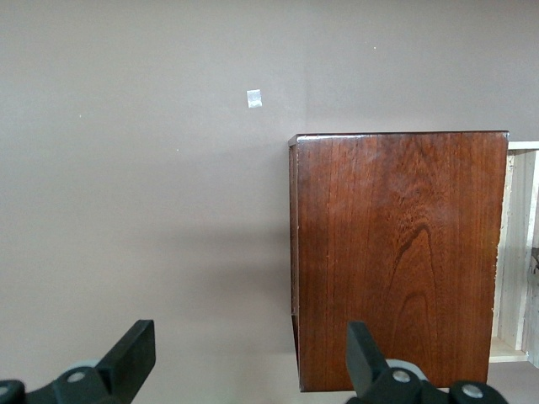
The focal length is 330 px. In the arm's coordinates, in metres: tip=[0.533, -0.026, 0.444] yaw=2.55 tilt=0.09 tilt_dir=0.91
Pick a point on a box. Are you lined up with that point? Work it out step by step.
Box: at (397, 252)
Spot straight below the gripper: (268, 195)
Gap right in the picture ≈ 0.165 m
Gap up in the picture ≈ -0.045 m
Picture right, in the arm's axes = (cos(yaw), sin(yaw)) = (cos(2.55), sin(2.55)) = (-0.830, 0.558)
Picture up, in the arm's axes = (-sin(yaw), cos(yaw)) = (-0.558, -0.830)
Move = gap right × picture right + gap up × picture up = 0.165 × (-0.830, 0.558) + (-0.045) × (-0.558, -0.830) = (-0.112, 0.129) m
Goal = tip + move = (0.533, -0.026) + (-0.112, 0.129) = (0.421, 0.103) m
Distance to move = √((-0.112)² + 0.129²) = 0.171 m
Lined up (within 0.02 m)? 0.171 ≥ 0.02, so no
